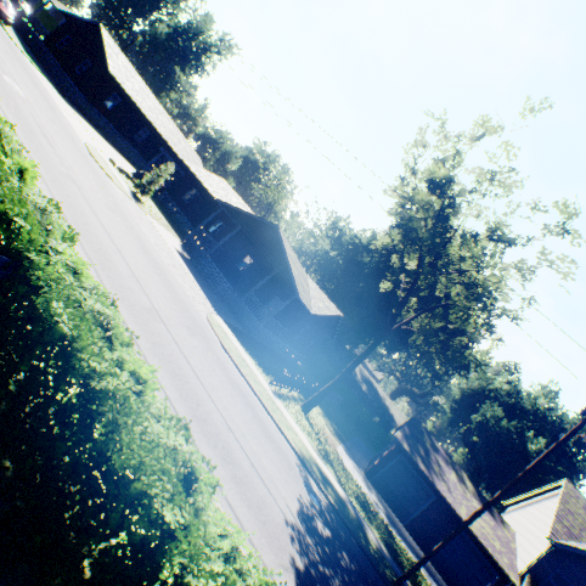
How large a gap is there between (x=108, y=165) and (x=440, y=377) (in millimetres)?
50638

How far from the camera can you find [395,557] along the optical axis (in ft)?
60.3

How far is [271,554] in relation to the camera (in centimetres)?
895

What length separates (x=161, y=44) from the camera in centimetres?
7666

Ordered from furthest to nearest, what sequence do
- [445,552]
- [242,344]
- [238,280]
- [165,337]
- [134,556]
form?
[238,280]
[445,552]
[242,344]
[165,337]
[134,556]

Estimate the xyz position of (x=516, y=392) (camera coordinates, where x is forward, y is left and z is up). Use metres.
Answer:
(58.48, -33.84, -15.01)

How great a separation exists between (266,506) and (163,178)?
25691 millimetres

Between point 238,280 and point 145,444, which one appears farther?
point 238,280

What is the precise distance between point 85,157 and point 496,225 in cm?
2369

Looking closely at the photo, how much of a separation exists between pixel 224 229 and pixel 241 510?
99.7 feet

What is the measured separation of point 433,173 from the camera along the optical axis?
74.8ft

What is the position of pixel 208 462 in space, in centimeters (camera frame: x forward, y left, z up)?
(527, 113, -228)

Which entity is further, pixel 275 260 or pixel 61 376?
pixel 275 260

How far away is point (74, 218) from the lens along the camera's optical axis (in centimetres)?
1366

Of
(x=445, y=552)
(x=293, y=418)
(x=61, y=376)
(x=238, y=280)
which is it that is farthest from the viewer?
(x=238, y=280)

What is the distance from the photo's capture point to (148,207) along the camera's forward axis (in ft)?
98.7

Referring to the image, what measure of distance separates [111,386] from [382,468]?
27046 mm

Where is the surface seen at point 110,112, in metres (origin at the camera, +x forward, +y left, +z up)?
(39.58, 18.52, 18.30)

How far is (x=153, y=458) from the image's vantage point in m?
4.52

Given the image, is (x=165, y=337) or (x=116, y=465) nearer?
(x=116, y=465)

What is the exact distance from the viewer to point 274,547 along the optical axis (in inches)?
365

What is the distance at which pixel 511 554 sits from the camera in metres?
25.6

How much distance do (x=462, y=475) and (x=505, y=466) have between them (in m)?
29.5
